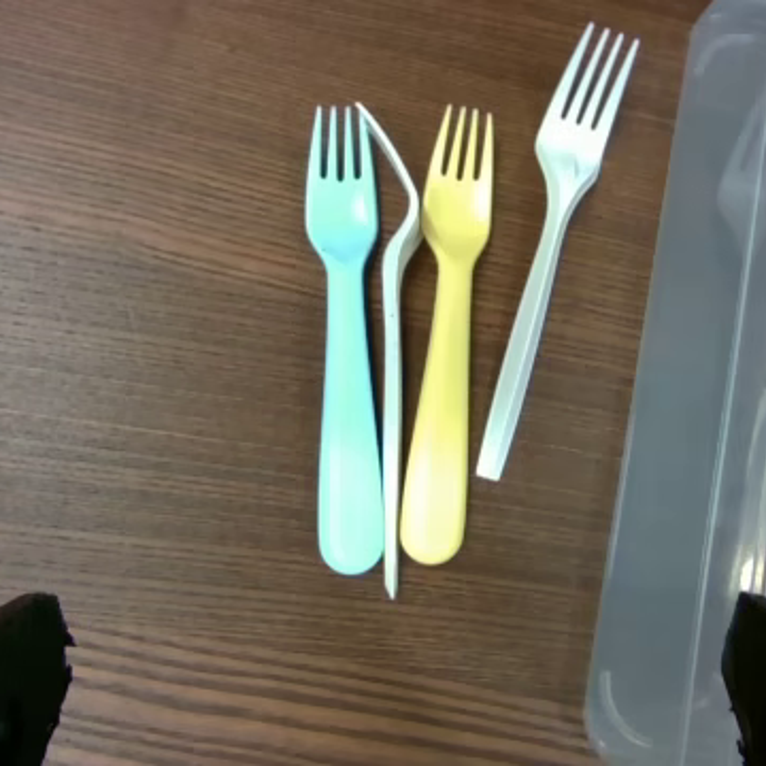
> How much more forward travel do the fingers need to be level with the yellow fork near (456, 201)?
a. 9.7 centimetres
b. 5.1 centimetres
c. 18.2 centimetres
c
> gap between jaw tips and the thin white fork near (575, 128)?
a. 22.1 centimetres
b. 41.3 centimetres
a
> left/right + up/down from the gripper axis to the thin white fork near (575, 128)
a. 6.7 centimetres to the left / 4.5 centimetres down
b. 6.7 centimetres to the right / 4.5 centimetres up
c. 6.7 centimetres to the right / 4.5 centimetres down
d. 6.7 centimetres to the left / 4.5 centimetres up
b
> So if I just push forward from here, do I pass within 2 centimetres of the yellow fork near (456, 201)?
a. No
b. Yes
a
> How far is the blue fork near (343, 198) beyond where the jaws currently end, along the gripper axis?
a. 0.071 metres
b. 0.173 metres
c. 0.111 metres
b
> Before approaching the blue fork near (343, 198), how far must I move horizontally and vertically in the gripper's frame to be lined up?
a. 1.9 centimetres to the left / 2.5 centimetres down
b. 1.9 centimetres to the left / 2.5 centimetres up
b
